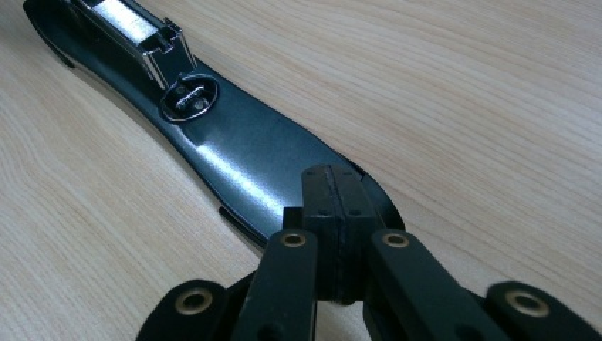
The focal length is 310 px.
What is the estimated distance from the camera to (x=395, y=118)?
14.9 cm

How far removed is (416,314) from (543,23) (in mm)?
210

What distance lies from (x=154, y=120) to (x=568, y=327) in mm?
146

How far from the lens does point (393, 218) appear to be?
10.5 cm

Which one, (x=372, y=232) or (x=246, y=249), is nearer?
(x=372, y=232)

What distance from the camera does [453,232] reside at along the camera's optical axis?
0.123 meters

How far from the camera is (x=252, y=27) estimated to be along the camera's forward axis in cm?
18.5

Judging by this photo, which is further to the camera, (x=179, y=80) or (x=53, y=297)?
(x=179, y=80)

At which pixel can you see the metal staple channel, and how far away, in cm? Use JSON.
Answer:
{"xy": [129, 23], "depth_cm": 12.2}

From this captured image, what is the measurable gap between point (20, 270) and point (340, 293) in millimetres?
130

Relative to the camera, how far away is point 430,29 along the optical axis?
0.178 m

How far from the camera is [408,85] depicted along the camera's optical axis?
0.522 feet

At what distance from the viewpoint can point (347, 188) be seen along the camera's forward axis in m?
0.083

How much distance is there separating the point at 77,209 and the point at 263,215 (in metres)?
0.085

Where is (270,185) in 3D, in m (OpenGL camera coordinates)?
(-0.011, -0.005, -0.119)

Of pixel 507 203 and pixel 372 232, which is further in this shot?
pixel 507 203

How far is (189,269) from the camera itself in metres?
0.119

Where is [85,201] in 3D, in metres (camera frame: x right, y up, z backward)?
(-0.094, -0.013, -0.135)
